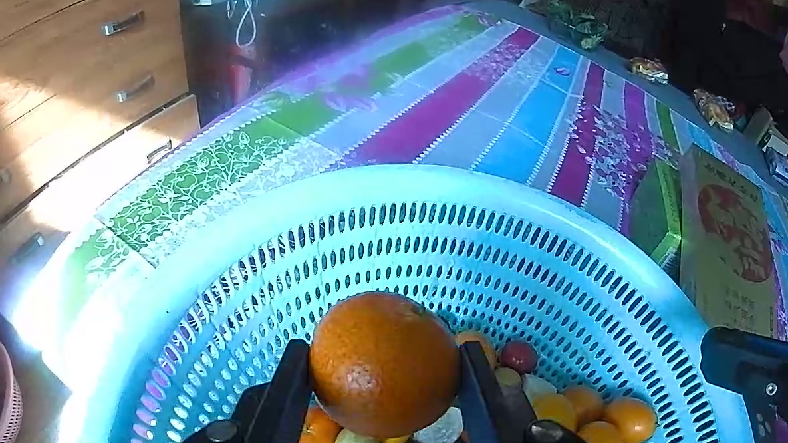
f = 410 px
Which way does the yellow-and-red box seen at (727, 246) need to move, left or right, to be horizontally centred in the photo?
A. right
B. left
Answer: B
Is the measured width of the large orange seen at (385, 362) below 83 millimetres?
A. Yes
B. No
Answer: A
When the round light-blue perforated basket seen at (451, 233) is moved to the yellow-and-red box seen at (727, 246), does it go right or left in the photo?
A. right
B. left
Answer: A
Picture-wise, does getting the large orange seen at (385, 362) to the round light-blue perforated basket seen at (451, 233) require moving it down or up?
A. down
B. up
Answer: B
